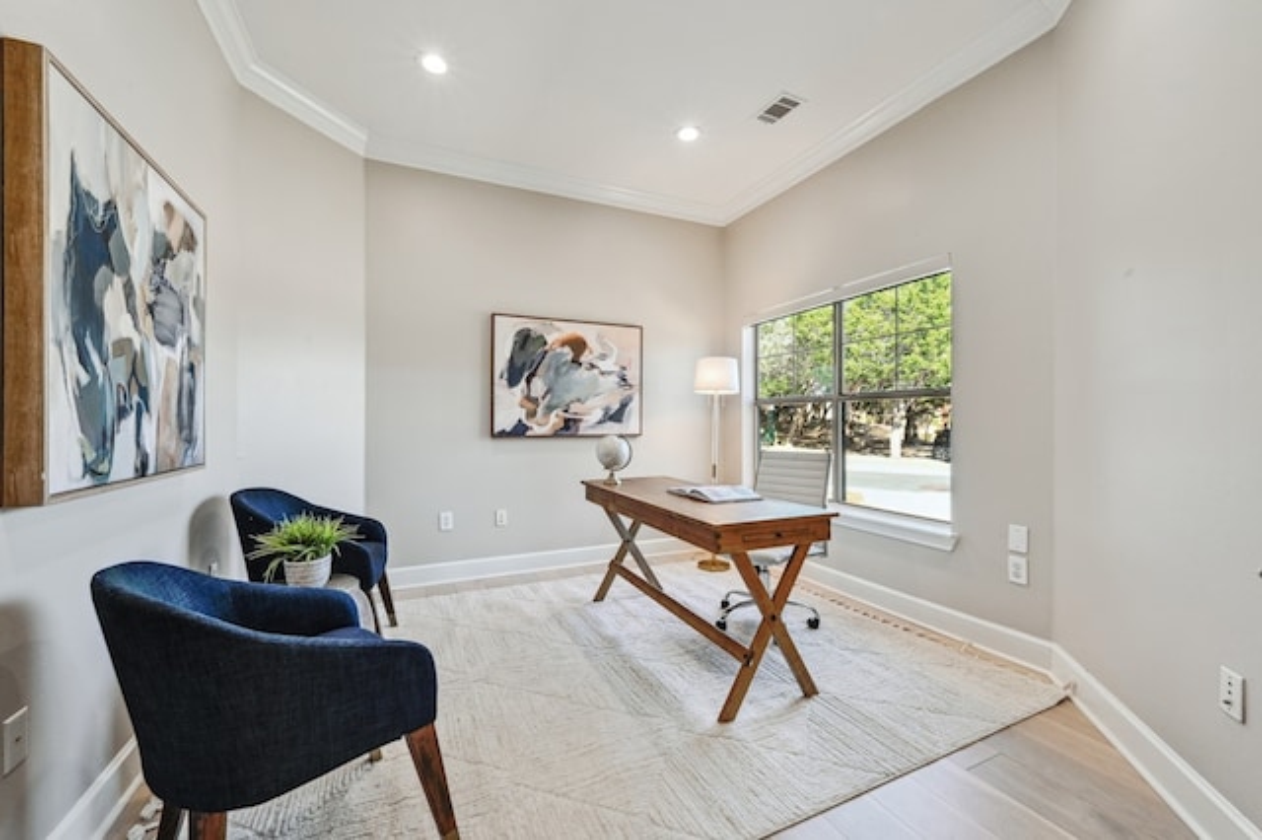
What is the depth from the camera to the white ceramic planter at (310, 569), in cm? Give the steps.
Opposite edges: (284, 577), (331, 569)
True size across the line of sight ~ 19.3 cm
Apparent size = sqrt((331 - 284)**2 + (577 - 569)**2) = 48 px
Focal length ~ 520 px
Distance = focal length * true size / apparent size = 520 * 19.3 / 48 = 209.1 cm
